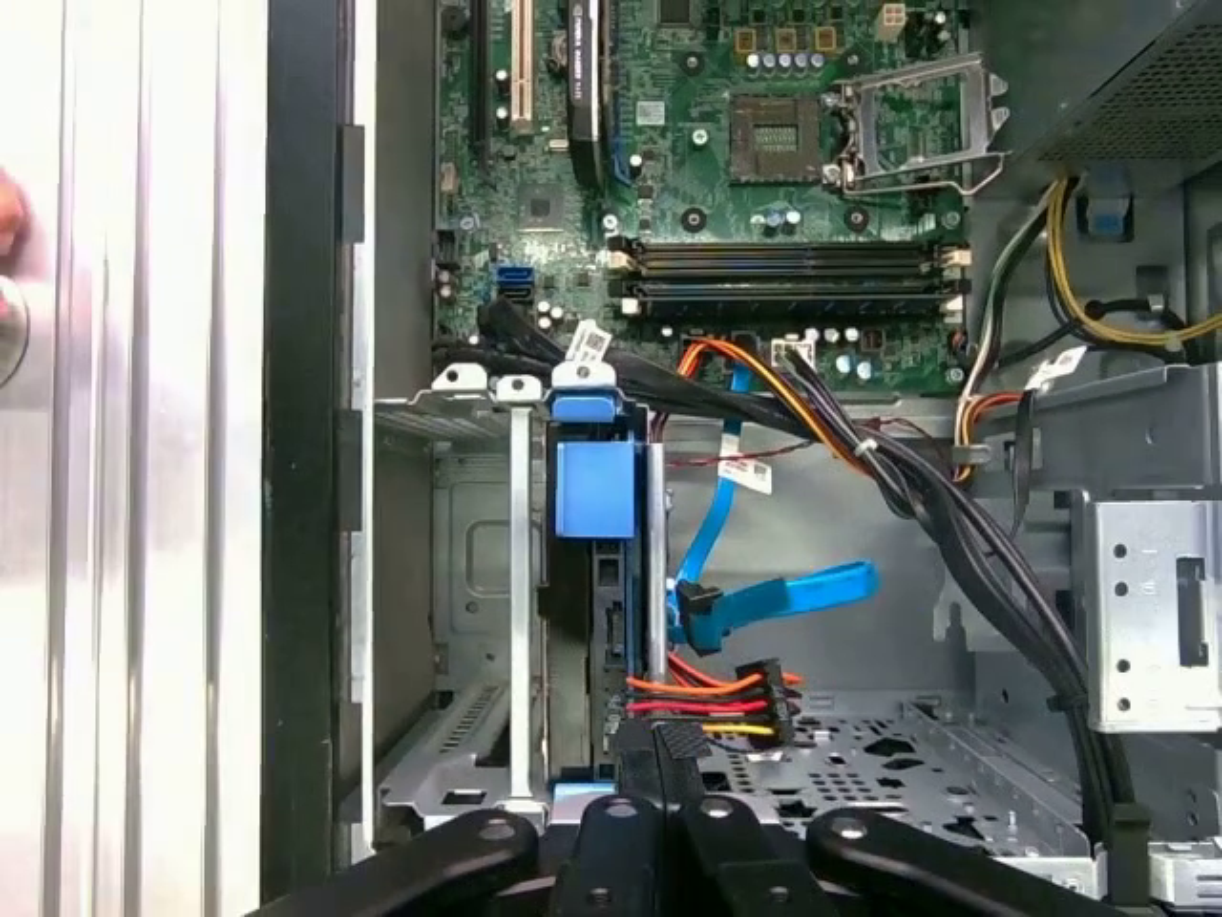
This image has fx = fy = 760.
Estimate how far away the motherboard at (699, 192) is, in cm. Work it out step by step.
Real span ≈ 24.3 cm
Edge pixels: (438, 188), (967, 198)
Apparent span = √((967 − 438)² + (198 − 188)²) = 529 px
Distance from the camera = focal length × real span / apparent span = 760 × 24.3 / 529 = 34.9 cm
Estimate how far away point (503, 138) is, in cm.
35.2
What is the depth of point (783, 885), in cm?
9.0
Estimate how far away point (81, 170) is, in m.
0.380
